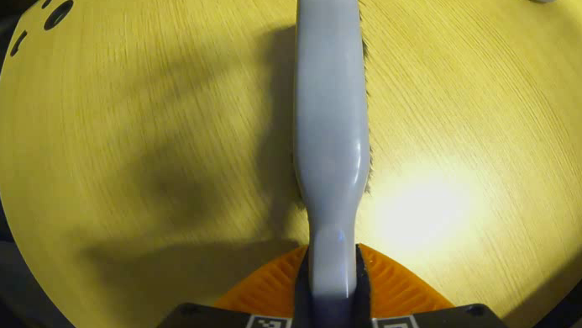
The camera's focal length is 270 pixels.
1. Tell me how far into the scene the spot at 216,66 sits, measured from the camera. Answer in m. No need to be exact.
0.16 metres
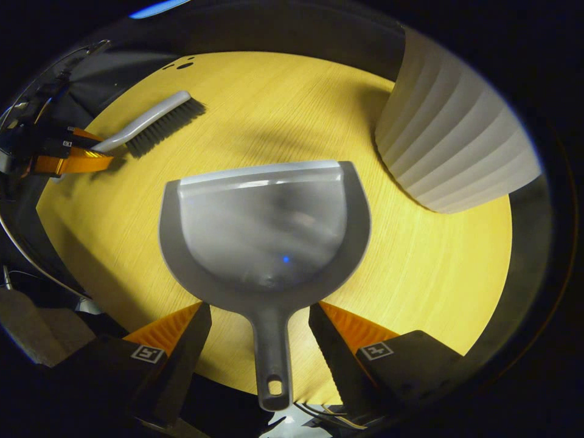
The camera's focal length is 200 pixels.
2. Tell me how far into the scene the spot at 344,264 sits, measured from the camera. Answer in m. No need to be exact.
0.16 metres
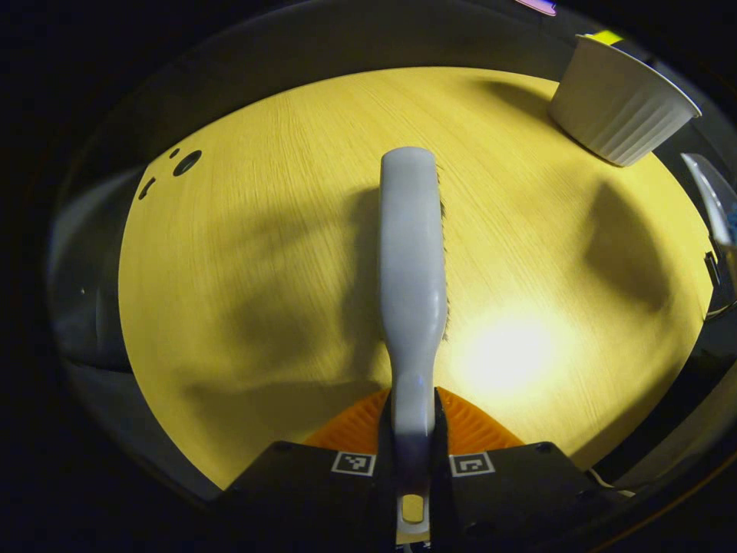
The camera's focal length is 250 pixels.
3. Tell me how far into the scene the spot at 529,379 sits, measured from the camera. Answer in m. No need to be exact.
0.13 metres
